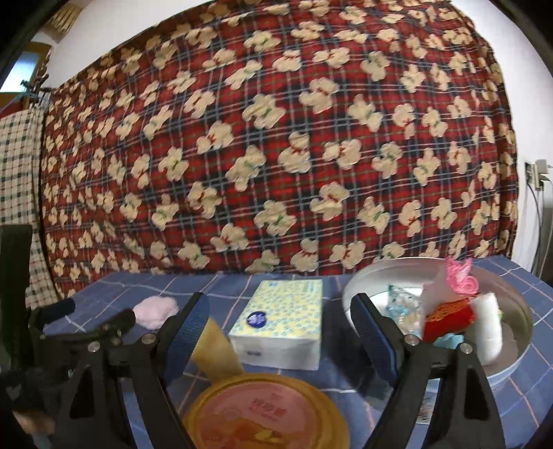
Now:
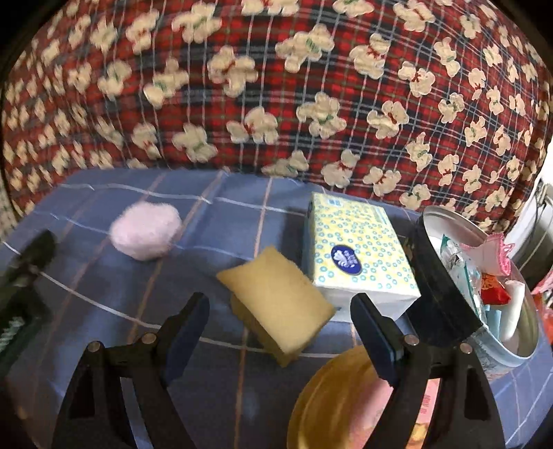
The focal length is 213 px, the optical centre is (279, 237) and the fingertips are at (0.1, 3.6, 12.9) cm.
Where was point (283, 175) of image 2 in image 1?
[264, 271]
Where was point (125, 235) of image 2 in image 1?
[141, 314]
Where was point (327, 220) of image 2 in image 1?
[257, 298]
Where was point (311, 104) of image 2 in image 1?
[263, 211]
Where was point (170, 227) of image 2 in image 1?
[168, 310]
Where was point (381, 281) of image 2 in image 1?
[278, 331]
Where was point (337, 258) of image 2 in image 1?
[250, 319]
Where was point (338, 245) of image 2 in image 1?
[255, 311]
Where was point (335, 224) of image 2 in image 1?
[262, 299]
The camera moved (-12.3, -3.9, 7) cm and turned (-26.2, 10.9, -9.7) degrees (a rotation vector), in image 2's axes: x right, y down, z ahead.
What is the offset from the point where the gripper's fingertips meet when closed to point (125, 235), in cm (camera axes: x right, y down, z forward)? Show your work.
In image 1: (141, 314)
Lens distortion: too large to triangulate
Depth ~ 16.3 cm
Right of the camera ~ -14.5 cm
Down from the camera ~ -0.2 cm
From the fingertips = (right, down, depth) - fingertips = (-14.5, -0.2, 16.3) - (0.1, 3.6, 12.9) = (-14.6, -3.8, 3.4) cm
Is that point where the fingertips would close? no
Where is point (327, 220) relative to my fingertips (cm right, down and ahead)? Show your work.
In image 1: (257, 298)
Lens distortion: small
With the camera's turn undone = (257, 298) rotated by (26.2, -10.9, 9.7) degrees = (213, 191)
Disparity in x = 213 - 327 = -114 px
Pixels from centre = 213 - 279 = -66 px
Depth = (focal length * move right - pixels from centre * move ahead) / disparity = (213 * (-12.3) - (-66) * 7) / (-114) = (-2619.9 - (-462)) / (-114) = -2157.9 / (-114) = 18.9 cm
Right of the camera ~ 4.4 cm
Down from the camera ~ -1.6 cm
From the fingertips = (right, down, depth) - fingertips = (4.4, -1.6, 18.9) - (0.1, 3.6, 12.9) = (4.3, -5.2, 6.0) cm
Is that point where the fingertips would close? no
